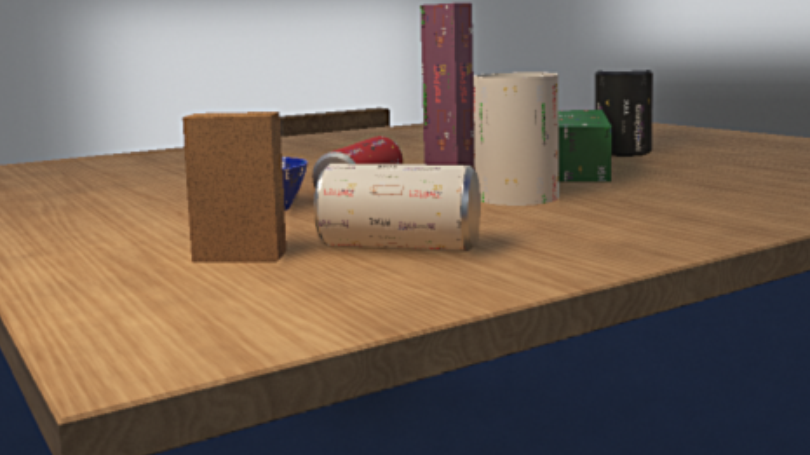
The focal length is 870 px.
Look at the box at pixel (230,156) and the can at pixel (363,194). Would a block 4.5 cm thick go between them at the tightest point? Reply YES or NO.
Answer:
NO
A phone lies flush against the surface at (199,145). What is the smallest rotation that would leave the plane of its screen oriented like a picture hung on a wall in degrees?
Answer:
0
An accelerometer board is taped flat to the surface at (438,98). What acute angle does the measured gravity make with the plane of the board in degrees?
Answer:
0
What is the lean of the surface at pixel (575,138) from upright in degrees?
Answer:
0
